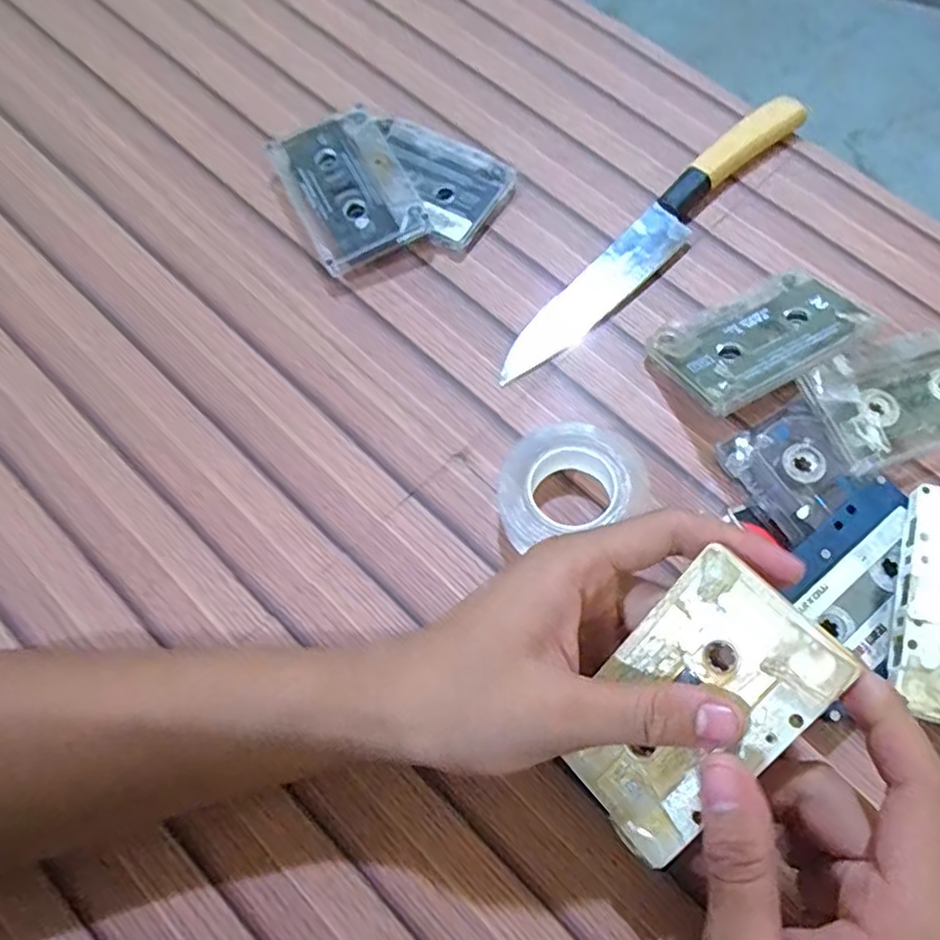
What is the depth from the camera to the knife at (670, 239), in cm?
37.4
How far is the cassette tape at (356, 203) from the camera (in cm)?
37.6
